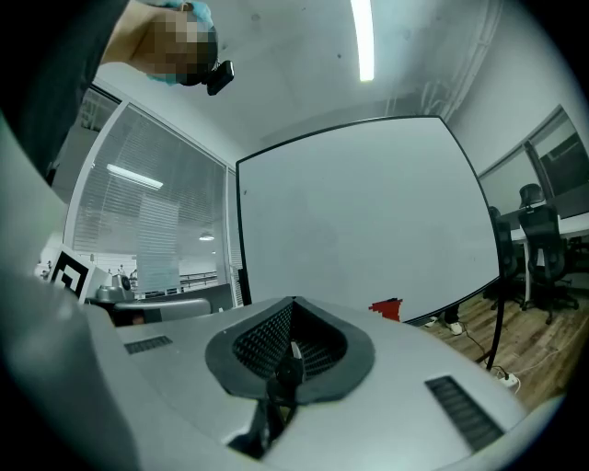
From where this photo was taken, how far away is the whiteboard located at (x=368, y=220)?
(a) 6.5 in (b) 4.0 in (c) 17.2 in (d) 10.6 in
c
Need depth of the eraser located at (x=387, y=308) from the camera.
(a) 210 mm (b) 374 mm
b
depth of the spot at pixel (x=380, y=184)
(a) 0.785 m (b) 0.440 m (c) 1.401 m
b
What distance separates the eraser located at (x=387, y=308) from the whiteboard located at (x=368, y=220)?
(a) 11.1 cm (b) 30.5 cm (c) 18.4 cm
b
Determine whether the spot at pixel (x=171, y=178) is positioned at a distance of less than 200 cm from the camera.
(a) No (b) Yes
b
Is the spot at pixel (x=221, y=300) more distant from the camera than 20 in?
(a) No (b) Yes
b
